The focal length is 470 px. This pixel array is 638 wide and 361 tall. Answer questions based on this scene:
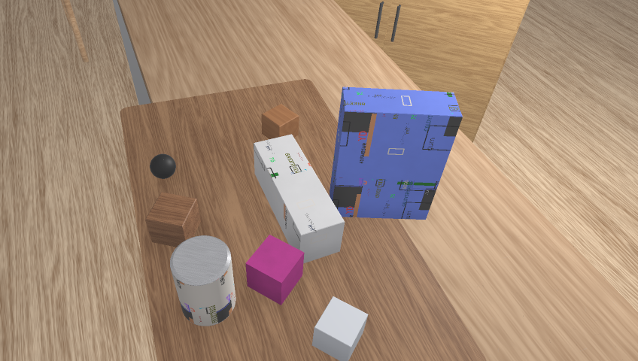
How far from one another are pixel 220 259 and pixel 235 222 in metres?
0.184

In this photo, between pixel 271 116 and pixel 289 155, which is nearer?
pixel 289 155

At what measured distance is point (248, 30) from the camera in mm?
1198

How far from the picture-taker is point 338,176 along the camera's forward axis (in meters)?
0.717

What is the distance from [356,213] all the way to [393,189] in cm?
7.8

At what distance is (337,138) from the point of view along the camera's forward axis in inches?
28.15

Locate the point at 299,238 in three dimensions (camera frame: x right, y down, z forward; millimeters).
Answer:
(-27, 83, 671)

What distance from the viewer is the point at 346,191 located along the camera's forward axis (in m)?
0.741

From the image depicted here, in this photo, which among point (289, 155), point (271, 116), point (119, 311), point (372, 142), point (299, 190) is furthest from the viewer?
point (119, 311)

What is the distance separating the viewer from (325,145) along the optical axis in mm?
909

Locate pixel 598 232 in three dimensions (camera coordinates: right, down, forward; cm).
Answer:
(102.9, 19.2, 173.9)

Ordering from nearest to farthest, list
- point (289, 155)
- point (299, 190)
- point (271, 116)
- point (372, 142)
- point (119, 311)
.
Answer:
point (372, 142), point (299, 190), point (289, 155), point (271, 116), point (119, 311)

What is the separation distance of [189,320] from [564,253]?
1.941ft

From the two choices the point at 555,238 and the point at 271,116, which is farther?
the point at 271,116

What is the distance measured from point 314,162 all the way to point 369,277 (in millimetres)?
260

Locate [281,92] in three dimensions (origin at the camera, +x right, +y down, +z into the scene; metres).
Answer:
(-0.081, -0.191, 1.021)

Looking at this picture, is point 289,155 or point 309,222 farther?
point 289,155

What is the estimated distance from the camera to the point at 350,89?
2.182 ft

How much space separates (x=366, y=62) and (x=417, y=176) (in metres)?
0.498

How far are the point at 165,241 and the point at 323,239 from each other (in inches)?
9.45

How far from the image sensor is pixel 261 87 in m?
1.028

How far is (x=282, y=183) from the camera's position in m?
0.729

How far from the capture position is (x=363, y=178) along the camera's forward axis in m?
0.721
